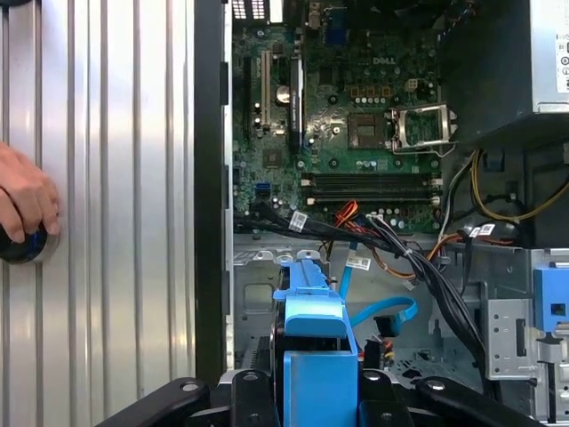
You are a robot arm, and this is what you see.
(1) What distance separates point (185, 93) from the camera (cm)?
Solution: 43.1 cm
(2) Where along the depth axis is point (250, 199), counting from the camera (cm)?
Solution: 40.8 cm
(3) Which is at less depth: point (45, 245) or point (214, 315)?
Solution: Point (214, 315)
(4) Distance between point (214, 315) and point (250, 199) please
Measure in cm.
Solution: 18.2 cm
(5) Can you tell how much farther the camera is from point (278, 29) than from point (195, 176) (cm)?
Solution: 16.5 cm
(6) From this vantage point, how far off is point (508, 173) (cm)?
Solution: 42.4 cm
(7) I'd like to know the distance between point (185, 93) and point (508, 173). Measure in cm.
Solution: 40.5 cm
